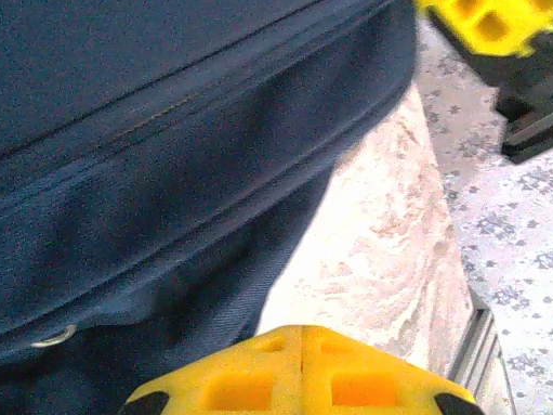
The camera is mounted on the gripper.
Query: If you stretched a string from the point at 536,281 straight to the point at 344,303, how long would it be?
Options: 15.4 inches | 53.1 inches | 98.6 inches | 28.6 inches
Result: 15.4 inches
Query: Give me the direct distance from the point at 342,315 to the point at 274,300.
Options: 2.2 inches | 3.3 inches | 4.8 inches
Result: 3.3 inches
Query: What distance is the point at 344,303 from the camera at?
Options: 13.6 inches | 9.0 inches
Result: 13.6 inches
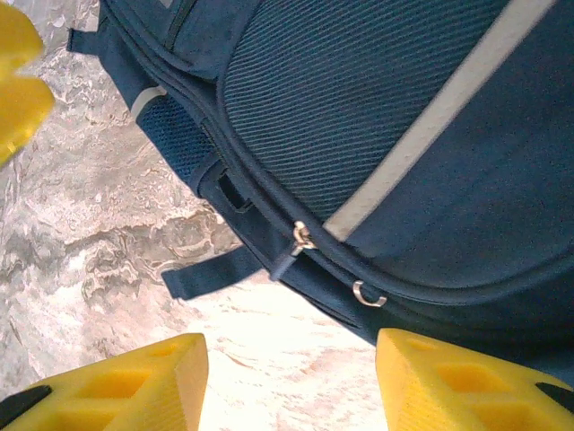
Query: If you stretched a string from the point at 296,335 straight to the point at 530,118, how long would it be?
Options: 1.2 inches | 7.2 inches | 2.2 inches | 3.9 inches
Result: 7.2 inches
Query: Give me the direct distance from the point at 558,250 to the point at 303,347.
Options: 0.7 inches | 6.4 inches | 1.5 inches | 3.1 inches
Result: 6.4 inches
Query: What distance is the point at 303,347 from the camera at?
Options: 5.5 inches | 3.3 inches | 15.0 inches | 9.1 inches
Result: 9.1 inches
